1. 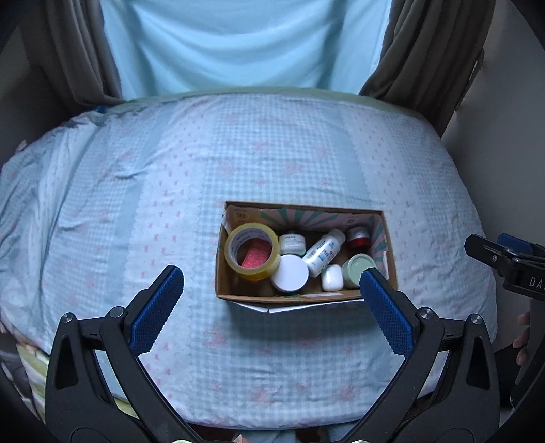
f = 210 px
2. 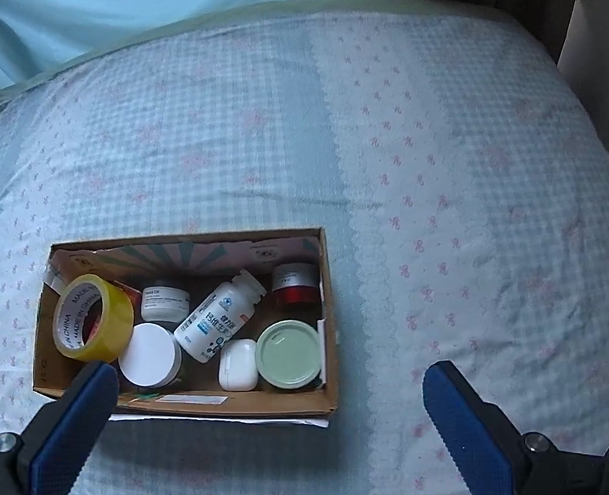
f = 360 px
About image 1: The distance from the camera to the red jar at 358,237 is 398 mm.
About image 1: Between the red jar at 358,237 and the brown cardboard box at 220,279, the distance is 275 mm.
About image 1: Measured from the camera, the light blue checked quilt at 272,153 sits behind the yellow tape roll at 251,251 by 163 mm.
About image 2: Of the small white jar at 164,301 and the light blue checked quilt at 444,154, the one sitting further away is the light blue checked quilt.
